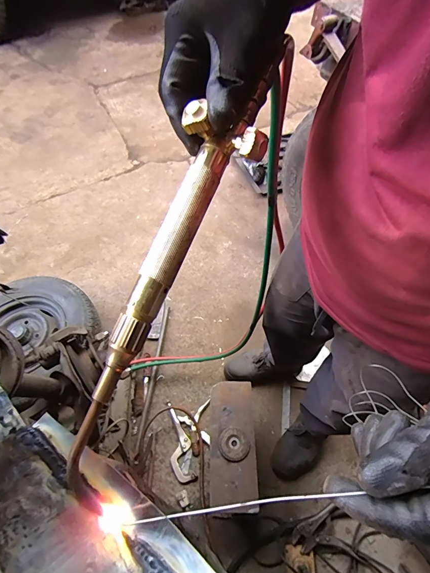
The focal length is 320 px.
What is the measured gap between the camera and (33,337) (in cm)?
119.5

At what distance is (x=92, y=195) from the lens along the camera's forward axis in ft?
6.244

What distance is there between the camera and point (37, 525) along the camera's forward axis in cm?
23.7

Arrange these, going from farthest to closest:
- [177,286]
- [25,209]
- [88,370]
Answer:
1. [25,209]
2. [177,286]
3. [88,370]

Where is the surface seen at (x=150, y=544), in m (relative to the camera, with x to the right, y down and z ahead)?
(-0.049, 0.196, 0.244)

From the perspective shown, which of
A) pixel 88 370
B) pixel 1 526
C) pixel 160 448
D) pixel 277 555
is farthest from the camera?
pixel 160 448

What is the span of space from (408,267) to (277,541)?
102.6 centimetres

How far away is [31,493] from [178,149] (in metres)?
2.201

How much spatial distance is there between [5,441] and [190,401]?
100.3 cm

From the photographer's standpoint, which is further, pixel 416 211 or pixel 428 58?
pixel 416 211

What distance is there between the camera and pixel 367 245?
0.979 feet

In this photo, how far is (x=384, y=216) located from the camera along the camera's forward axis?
0.271 metres

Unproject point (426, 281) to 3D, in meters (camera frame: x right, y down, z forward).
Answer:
(0.188, -0.005, 0.283)

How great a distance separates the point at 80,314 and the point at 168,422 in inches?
20.44

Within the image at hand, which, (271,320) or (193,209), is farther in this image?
(271,320)

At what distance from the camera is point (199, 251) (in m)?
1.603

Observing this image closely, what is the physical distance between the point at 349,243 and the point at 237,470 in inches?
29.55

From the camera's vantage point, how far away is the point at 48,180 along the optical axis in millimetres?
1938

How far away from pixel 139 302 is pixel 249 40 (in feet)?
0.694

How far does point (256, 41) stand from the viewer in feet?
0.784

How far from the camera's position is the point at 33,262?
61.41 inches

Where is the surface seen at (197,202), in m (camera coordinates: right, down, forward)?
(-0.014, -0.067, 0.254)

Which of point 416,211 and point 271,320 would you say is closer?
point 416,211
